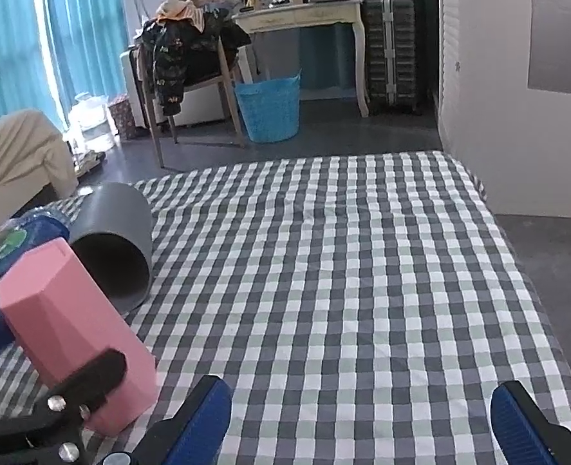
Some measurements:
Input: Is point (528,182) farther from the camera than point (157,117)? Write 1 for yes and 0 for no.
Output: 0
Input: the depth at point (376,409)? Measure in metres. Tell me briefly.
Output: The estimated depth of point (376,409) from the camera is 0.18 m.
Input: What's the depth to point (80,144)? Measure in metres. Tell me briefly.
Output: Point (80,144) sits 2.61 m from the camera.
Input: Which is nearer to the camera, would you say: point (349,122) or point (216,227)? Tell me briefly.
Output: Looking at point (349,122) and point (216,227), what sits nearer the lens is point (216,227).
